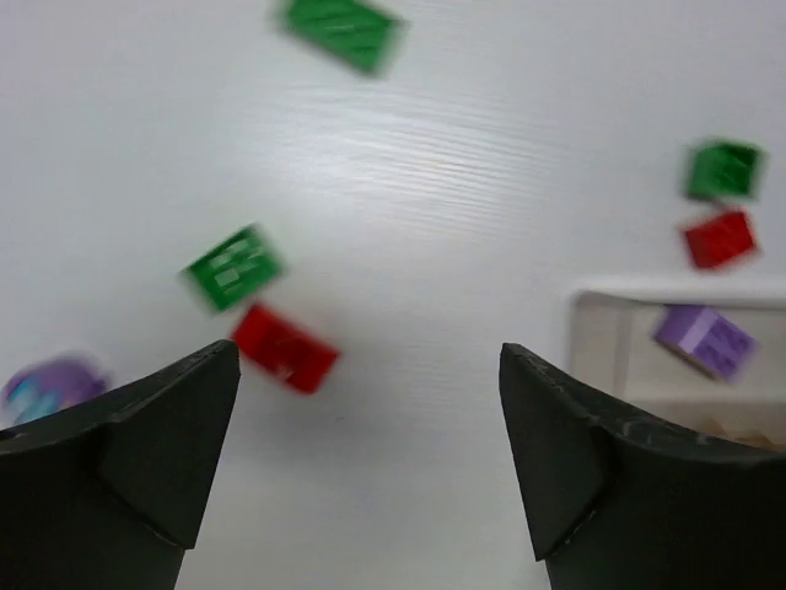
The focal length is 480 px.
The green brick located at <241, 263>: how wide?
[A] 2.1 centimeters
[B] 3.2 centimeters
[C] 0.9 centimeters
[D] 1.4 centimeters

[B] 3.2 centimeters

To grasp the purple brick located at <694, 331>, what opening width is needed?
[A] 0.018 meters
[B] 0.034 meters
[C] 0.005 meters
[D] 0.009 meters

[B] 0.034 meters

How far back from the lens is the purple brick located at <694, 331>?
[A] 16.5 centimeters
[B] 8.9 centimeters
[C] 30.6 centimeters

[C] 30.6 centimeters

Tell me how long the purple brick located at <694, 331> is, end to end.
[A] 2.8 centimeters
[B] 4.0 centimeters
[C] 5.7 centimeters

[C] 5.7 centimeters

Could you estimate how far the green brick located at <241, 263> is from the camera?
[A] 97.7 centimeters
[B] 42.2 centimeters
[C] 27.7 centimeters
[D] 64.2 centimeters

[C] 27.7 centimeters

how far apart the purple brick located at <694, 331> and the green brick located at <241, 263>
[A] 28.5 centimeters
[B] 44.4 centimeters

[A] 28.5 centimeters

